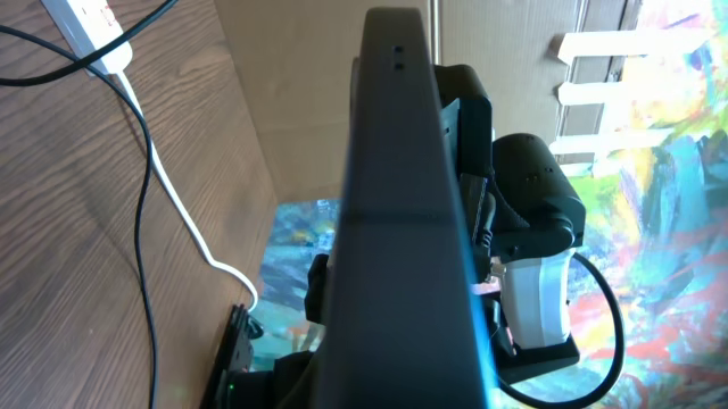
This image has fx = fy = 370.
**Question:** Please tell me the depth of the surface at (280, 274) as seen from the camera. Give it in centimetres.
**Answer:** 117.7 cm.

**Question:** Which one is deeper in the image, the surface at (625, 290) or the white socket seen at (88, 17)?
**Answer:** The surface at (625, 290).

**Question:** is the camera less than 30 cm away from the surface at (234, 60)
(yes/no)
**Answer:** No.

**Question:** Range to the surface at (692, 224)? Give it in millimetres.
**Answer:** 1133 mm.

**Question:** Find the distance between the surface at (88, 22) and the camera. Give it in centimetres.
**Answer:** 35.1 cm.

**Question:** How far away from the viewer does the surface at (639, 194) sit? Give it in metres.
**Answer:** 1.058 m.

